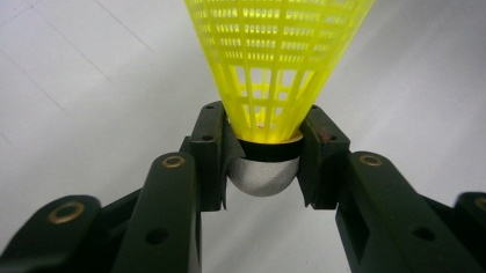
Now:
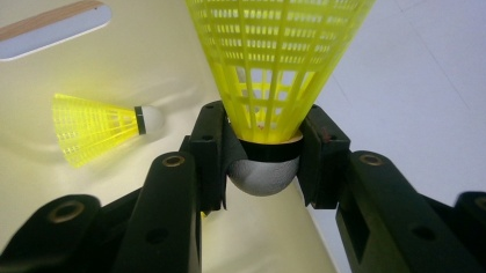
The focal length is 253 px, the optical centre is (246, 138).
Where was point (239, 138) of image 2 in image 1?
moved
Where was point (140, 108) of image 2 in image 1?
out of view
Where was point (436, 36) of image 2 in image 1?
out of view
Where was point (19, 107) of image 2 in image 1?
out of view
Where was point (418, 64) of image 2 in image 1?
out of view
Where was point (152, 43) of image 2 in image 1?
out of view
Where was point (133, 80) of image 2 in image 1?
out of view
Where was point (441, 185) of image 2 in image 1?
hidden
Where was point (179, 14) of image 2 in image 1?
out of view
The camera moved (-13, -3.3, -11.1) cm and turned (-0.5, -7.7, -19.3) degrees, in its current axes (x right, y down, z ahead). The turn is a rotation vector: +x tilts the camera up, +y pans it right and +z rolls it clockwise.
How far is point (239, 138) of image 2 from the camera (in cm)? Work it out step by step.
In image 1: it moved, so can't triangulate
Depth ≈ 9.6 cm
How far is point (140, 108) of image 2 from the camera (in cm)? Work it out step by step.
In image 1: out of view, so can't triangulate
Depth ≈ 22.7 cm
